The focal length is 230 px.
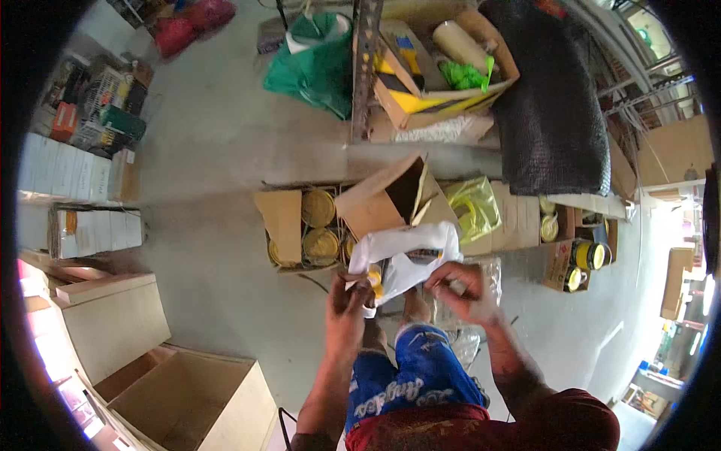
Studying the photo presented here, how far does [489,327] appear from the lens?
0.981ft

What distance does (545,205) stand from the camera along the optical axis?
100.3 centimetres

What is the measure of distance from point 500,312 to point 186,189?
4.685 ft

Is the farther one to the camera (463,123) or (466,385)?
(463,123)

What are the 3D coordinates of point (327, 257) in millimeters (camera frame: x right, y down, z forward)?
(-184, 152, 979)

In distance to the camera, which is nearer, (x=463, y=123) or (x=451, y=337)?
(x=463, y=123)

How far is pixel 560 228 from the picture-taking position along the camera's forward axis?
1.265 meters

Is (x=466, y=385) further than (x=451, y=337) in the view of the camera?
No

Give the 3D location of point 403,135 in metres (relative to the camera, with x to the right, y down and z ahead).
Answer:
(0.139, -0.354, 0.894)

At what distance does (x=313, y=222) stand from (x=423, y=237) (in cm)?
57.8

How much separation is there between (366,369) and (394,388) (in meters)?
0.141

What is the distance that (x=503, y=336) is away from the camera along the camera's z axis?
0.961 ft

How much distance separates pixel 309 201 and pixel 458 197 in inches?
25.33

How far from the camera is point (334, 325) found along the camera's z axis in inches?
12.15

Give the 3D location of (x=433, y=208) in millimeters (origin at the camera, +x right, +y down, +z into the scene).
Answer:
(219, -48, 773)

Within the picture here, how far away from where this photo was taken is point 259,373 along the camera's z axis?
1088 millimetres

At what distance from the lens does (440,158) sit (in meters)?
1.014

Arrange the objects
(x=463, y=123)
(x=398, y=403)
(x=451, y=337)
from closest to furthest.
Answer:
(x=398, y=403)
(x=463, y=123)
(x=451, y=337)

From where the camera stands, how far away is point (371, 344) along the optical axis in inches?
28.96

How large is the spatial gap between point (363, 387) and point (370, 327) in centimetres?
36.0

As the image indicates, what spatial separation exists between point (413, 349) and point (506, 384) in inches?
11.98

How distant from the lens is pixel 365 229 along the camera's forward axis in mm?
754

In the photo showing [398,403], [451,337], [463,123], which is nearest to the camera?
[398,403]
